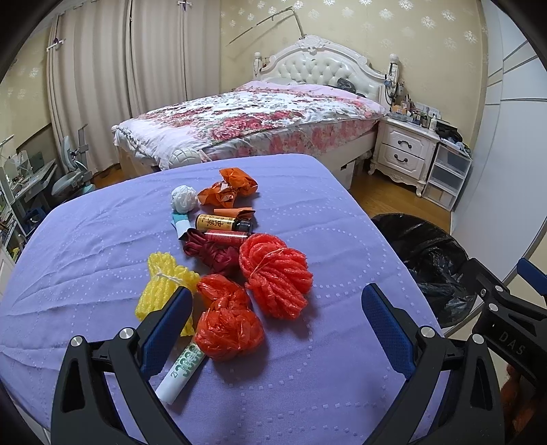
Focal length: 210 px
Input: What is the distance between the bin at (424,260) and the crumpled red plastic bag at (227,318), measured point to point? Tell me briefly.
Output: My estimate is 0.45 metres.
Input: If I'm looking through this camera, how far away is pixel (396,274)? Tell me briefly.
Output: Estimated at 0.20 metres.
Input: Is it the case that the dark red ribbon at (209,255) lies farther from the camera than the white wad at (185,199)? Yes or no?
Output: no
